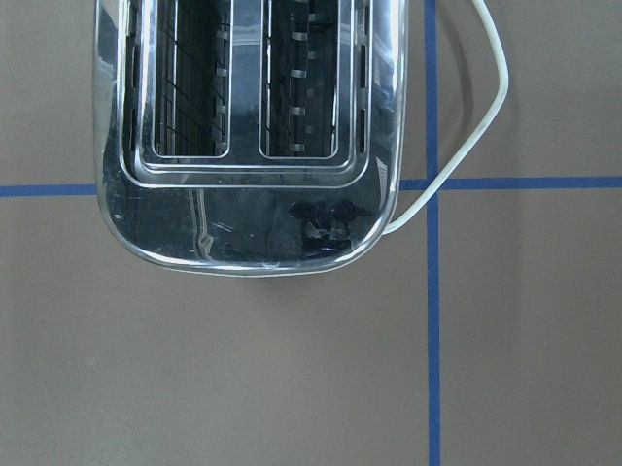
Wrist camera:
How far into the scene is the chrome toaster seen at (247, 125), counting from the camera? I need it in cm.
22.0
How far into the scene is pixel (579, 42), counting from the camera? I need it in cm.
39.1
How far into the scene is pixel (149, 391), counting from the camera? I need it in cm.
40.7
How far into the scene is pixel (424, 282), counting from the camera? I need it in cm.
39.6
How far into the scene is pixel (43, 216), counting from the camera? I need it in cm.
41.3
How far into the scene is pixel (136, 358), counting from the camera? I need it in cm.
40.8
